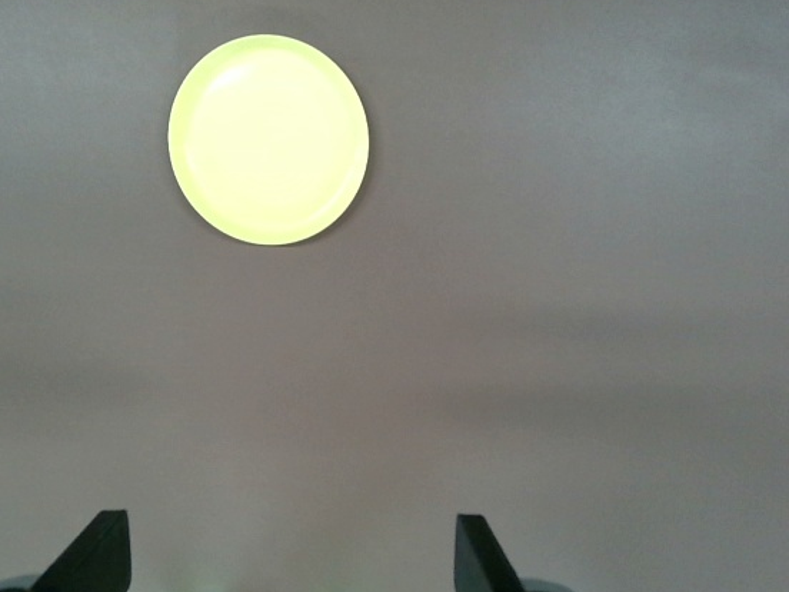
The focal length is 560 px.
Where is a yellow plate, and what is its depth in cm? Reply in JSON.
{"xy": [269, 132], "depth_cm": 51.9}
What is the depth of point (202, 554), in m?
0.655
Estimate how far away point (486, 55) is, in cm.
50.2
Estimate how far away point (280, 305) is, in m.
0.570
